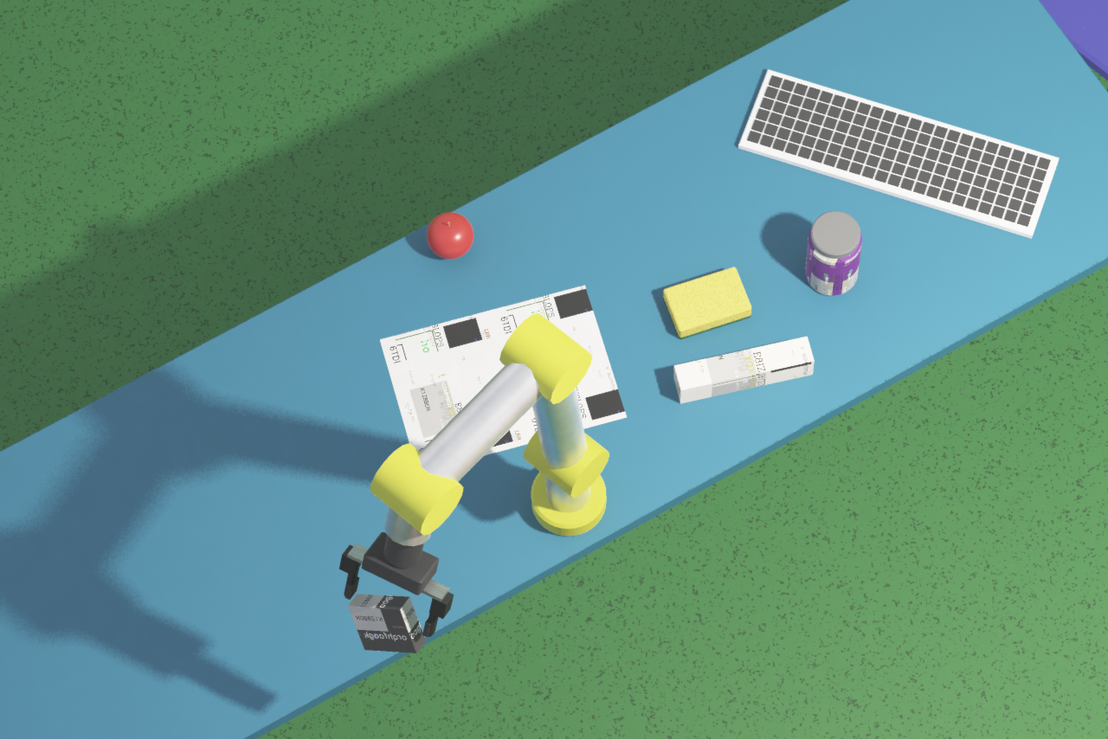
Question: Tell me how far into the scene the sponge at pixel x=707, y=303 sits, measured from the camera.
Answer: ~4.84 meters.

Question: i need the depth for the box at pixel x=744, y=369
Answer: ~4.78 meters.

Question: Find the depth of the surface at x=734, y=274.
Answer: ~4.85 meters.

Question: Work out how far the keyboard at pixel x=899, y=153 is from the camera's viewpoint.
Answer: ~4.94 meters.

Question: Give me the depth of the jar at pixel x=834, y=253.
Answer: ~4.75 meters.

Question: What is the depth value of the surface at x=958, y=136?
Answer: ~4.95 meters.

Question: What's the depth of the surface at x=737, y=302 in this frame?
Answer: ~4.84 meters.

